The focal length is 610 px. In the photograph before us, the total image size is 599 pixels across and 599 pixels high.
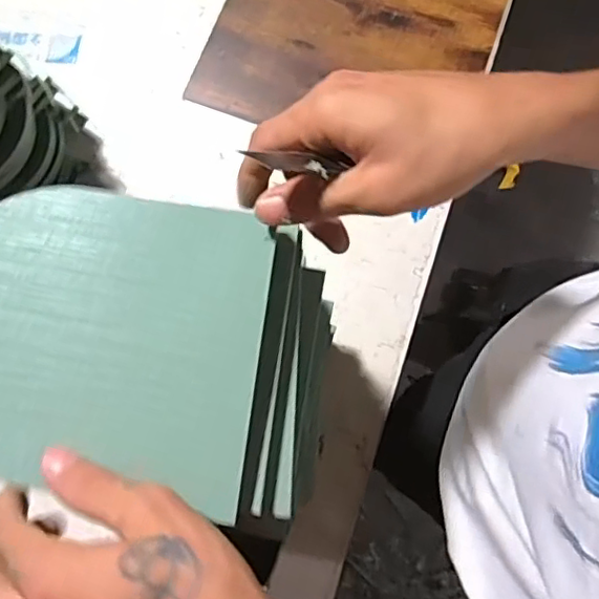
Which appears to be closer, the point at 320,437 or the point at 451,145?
the point at 451,145

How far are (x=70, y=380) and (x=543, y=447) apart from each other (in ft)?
0.829

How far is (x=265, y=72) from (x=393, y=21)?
16.5cm

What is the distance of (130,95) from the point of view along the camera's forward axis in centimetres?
67.7

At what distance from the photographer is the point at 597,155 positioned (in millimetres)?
312

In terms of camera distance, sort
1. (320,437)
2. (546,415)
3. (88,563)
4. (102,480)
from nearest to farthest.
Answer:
(88,563), (102,480), (546,415), (320,437)

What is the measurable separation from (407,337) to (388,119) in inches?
16.62

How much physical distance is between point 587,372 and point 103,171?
53.8cm

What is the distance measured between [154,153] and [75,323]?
16.34 inches

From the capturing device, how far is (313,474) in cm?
64.4

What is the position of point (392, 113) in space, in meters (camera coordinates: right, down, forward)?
(0.040, -0.080, 0.256)

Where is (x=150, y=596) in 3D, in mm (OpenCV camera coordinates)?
(-55, 107, 240)

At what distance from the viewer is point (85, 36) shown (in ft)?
2.260

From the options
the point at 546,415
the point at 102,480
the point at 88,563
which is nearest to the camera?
the point at 88,563

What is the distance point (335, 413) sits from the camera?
646mm

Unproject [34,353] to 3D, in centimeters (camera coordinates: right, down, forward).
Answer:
(-13.0, 2.5, 29.9)

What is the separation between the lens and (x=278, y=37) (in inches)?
27.12

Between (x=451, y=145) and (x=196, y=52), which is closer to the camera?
(x=451, y=145)

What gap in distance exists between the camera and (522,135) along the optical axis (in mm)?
259

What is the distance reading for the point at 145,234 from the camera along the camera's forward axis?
30.8cm

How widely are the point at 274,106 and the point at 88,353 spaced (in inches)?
18.19

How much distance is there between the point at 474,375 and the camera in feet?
1.686

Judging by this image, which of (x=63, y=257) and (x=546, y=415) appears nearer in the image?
(x=63, y=257)
